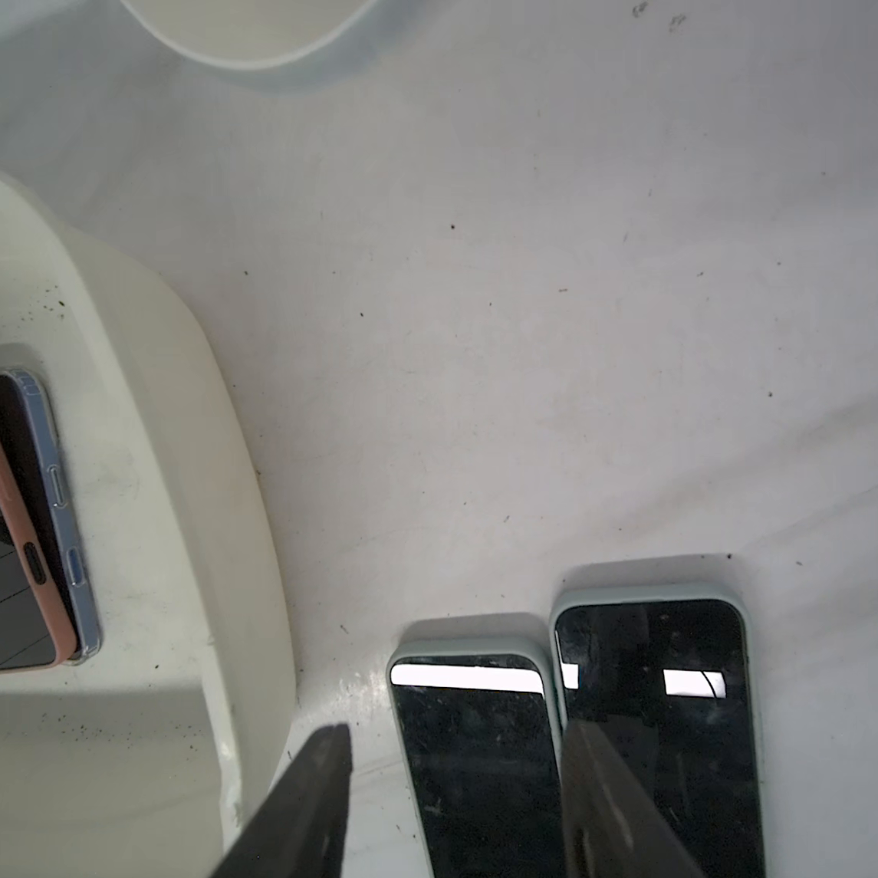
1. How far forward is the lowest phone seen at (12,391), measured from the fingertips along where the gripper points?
178 millimetres along the approach axis.
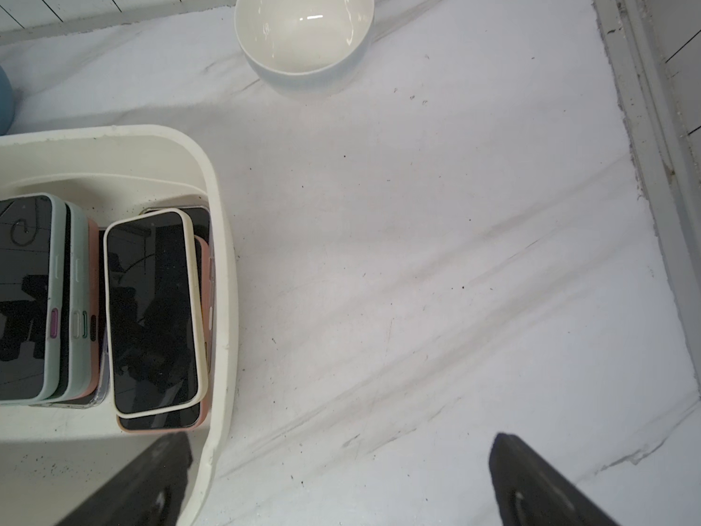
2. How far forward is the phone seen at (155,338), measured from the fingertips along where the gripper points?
138 millimetres along the approach axis.
